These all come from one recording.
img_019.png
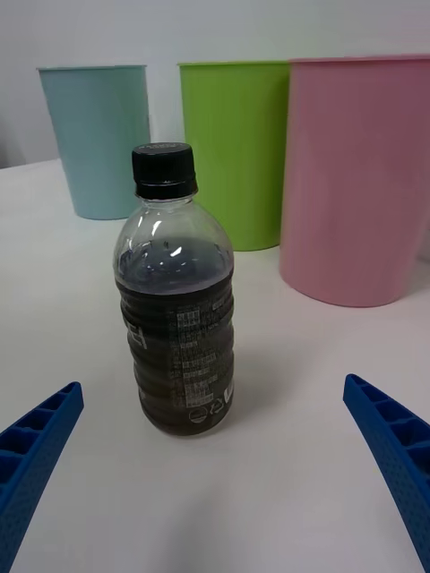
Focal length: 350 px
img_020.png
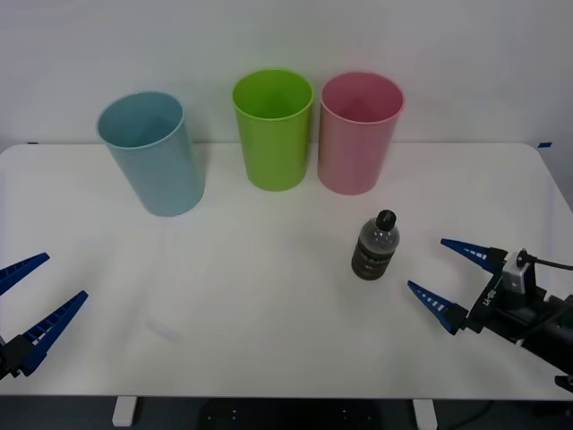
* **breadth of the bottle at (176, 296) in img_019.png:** 6.3 centimetres
